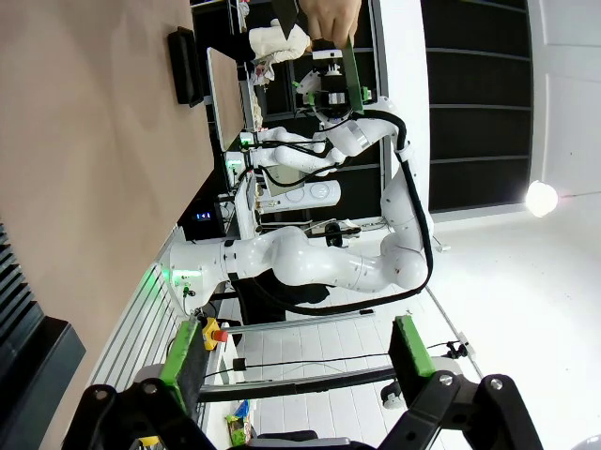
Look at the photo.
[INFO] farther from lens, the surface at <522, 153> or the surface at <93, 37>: The surface at <522, 153>.
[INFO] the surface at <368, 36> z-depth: 4.16 m.
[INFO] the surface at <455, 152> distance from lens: 4.85 m.
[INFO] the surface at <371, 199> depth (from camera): 5.25 m.
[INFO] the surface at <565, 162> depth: 4.14 m.
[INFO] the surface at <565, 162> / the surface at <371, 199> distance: 3.34 m.
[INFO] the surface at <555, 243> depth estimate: 4.11 m.
